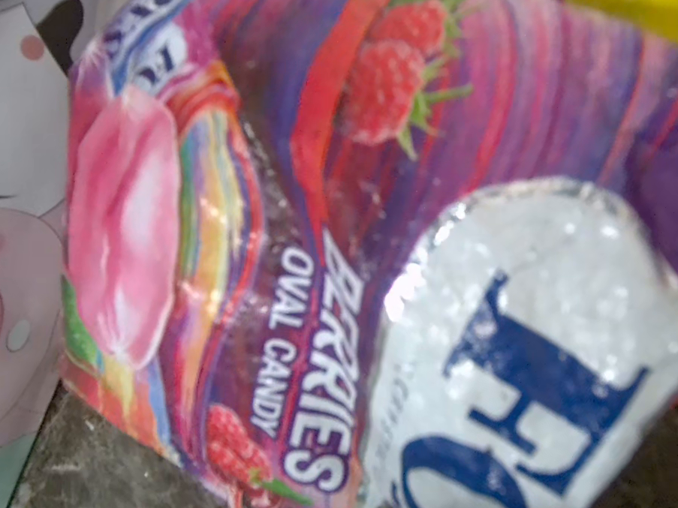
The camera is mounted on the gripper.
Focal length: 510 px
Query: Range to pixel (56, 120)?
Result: ~15.4 centimeters
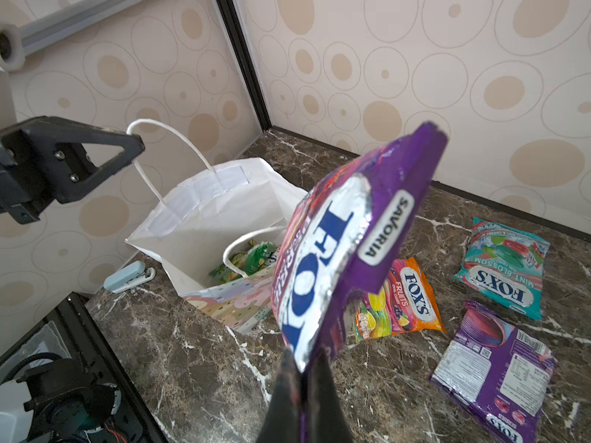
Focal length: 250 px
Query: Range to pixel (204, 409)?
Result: ~44.5 centimeters
